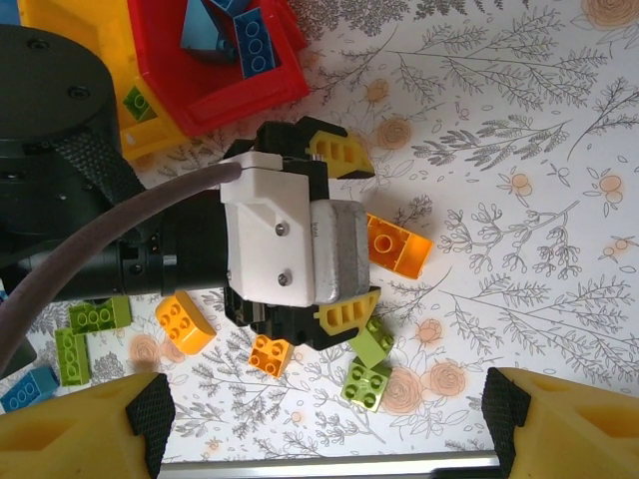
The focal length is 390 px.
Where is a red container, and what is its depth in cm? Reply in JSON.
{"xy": [176, 74], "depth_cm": 33.9}
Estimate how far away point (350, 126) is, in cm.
33.3
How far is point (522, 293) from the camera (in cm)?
29.0
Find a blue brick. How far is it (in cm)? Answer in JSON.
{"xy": [254, 39], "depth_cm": 33.6}
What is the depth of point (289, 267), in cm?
15.6
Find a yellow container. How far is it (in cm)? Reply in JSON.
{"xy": [98, 24], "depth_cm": 41.8}
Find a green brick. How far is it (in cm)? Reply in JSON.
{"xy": [364, 384], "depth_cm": 30.9}
